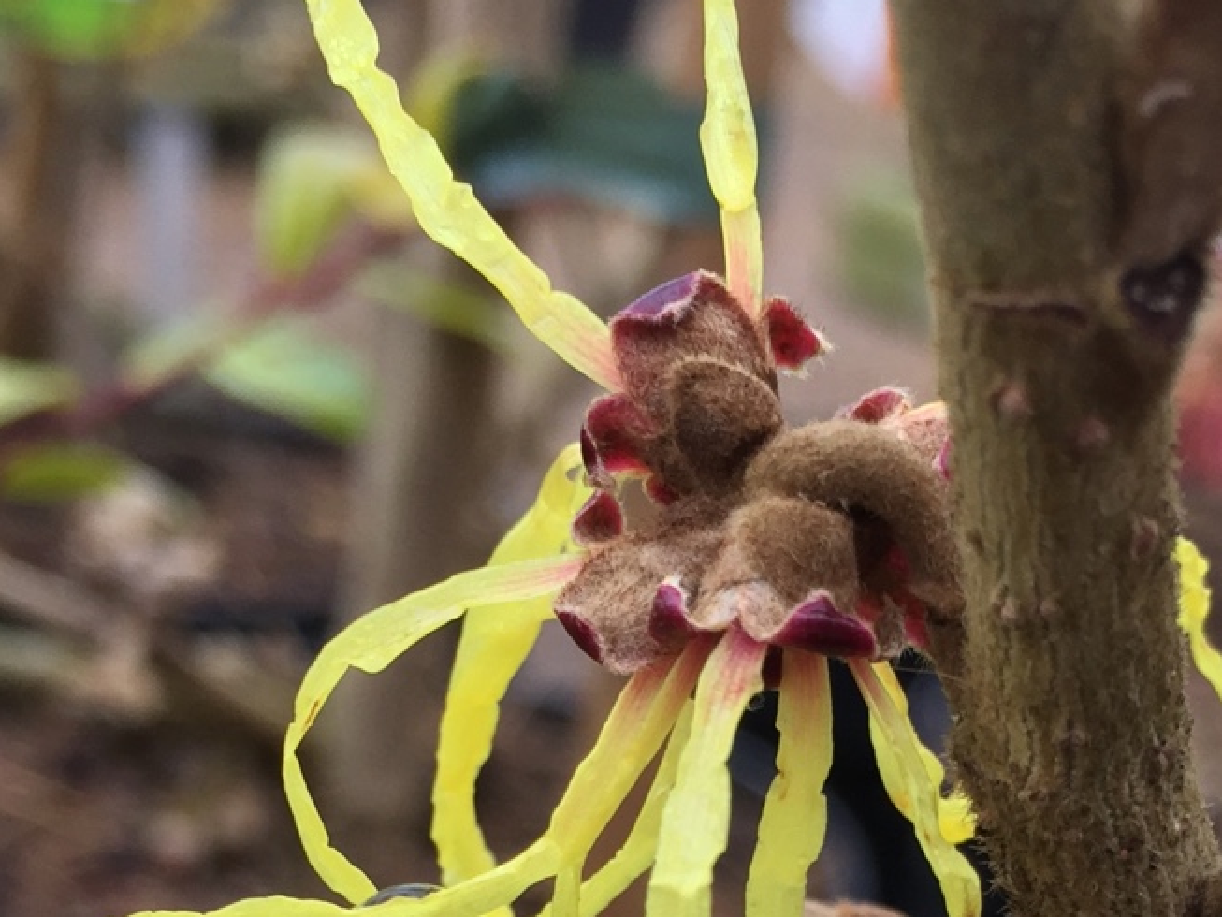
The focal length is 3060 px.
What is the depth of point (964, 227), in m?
0.08
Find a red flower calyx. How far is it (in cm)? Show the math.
Position in the image: (751, 494)
Endpoints: (597, 401), (953, 620)
Span in pixels = √((953 - 597)² + (620 - 401)²) = 418 px
True span ≈ 1.2 cm
Depth = focal length × true span / span in pixels = 3060 × 1.2 / 418 = 8.8 cm
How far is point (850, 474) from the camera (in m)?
0.09
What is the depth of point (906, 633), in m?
0.09
